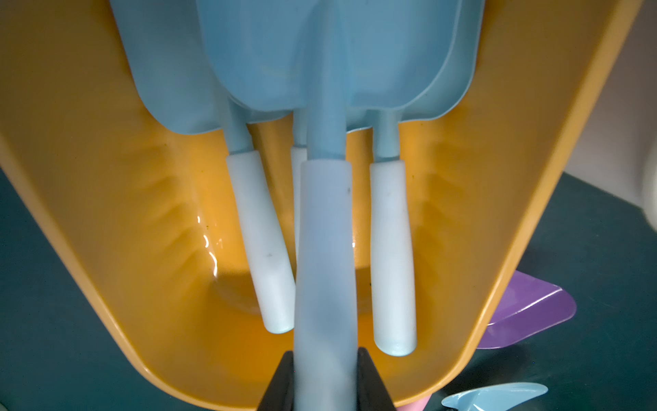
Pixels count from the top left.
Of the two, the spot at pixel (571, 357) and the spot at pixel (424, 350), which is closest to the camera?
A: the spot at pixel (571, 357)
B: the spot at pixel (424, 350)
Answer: B
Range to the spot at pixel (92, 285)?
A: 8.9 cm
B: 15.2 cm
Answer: A
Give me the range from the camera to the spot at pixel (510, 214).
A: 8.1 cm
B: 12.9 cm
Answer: A
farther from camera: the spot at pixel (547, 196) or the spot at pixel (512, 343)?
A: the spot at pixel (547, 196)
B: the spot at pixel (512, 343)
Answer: B
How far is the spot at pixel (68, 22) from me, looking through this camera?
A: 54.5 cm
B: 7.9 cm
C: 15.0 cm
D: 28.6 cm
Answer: B
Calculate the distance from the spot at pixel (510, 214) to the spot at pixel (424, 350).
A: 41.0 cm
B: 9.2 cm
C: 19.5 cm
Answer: B
